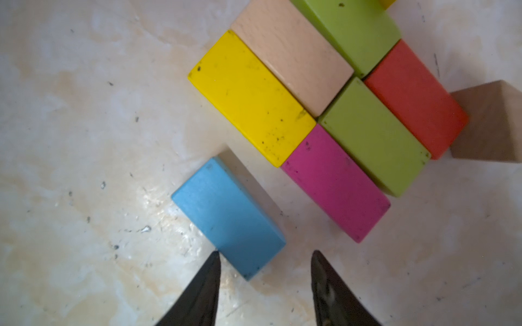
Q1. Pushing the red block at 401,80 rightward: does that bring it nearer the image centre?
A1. no

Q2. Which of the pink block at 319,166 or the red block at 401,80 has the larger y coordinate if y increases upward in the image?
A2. the red block

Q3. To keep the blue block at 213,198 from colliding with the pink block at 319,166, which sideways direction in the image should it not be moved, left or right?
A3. right

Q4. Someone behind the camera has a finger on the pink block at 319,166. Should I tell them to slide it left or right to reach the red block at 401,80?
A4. right

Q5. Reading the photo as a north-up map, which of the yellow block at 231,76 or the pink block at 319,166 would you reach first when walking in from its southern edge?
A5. the pink block

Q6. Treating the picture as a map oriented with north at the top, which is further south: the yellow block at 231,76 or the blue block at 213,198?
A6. the blue block

